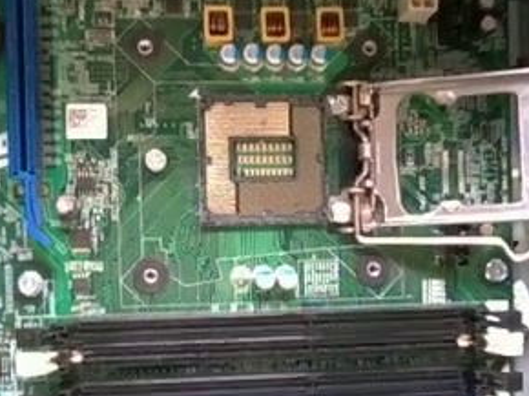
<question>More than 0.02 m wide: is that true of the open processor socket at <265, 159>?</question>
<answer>Yes.</answer>
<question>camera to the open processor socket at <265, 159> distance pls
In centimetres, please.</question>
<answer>24.0 cm.</answer>
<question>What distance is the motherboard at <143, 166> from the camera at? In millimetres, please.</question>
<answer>237 mm.</answer>
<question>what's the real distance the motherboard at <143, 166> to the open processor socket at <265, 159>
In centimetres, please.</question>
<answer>4.0 cm.</answer>
